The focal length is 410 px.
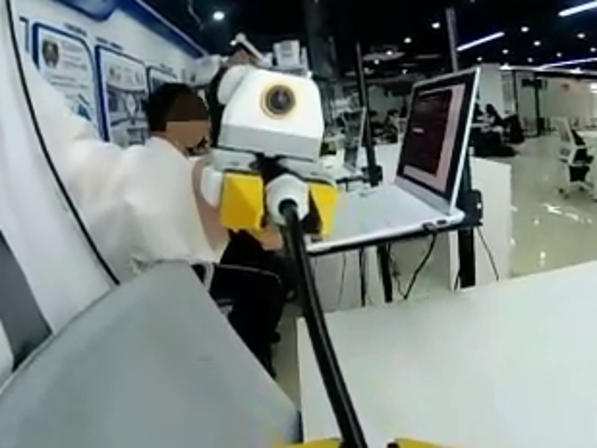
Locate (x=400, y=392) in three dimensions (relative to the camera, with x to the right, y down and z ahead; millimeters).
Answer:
(118, 203, 446)

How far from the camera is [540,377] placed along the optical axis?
404 mm

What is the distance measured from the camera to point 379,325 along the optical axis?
616 mm

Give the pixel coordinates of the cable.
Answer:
(317, 338)

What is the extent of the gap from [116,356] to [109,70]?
275.8 cm

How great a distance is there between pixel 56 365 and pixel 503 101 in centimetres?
549.1

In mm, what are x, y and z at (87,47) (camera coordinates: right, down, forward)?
(-1383, -1125, 2171)

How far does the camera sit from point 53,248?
0.290 meters

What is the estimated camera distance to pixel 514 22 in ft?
14.169

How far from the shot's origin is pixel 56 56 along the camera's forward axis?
6.060 feet

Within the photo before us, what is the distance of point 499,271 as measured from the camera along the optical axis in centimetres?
212.1

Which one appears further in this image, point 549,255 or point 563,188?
point 563,188

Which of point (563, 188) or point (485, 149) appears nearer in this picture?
point (563, 188)

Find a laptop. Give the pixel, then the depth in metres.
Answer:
(431,141), 0.725 metres

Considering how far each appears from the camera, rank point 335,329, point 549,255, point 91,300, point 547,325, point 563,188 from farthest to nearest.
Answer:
point 563,188, point 549,255, point 335,329, point 547,325, point 91,300

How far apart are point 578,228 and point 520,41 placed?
3075mm

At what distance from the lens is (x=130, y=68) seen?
2.806m

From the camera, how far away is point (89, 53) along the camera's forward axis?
2195 millimetres

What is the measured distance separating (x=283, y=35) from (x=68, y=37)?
3172mm
